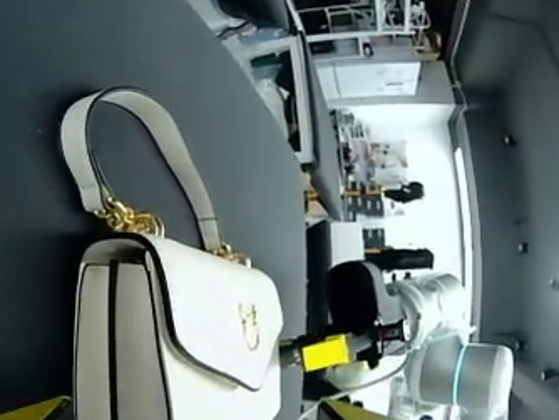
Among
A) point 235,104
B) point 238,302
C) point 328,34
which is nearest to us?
point 238,302

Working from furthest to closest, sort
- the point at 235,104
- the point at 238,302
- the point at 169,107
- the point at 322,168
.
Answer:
1. the point at 322,168
2. the point at 235,104
3. the point at 169,107
4. the point at 238,302

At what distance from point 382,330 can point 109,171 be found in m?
0.30

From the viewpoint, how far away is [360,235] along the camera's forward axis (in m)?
1.69

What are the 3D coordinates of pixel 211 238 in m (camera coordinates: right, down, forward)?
(-0.057, 0.024, 0.294)

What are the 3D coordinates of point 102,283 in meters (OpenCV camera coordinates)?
(-0.079, 0.032, 0.142)

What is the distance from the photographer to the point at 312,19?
3688 mm

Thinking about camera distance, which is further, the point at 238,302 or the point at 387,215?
the point at 387,215

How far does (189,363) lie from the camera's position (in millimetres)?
147

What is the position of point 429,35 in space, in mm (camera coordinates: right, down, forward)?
(2159, -2435, 4151)

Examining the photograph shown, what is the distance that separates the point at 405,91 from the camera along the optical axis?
4.68 m

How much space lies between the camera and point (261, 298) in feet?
0.87

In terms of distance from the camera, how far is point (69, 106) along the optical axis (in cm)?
16.2

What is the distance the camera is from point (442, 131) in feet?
17.05

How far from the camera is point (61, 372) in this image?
5.25 inches

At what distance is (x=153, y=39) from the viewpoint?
25.6 centimetres

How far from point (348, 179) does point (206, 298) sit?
17.622ft

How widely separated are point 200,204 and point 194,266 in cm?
11.9

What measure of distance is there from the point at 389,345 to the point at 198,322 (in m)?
0.28

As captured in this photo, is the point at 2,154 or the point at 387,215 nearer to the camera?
the point at 2,154

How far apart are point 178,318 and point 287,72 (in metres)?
1.74

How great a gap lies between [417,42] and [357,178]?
2.29 meters
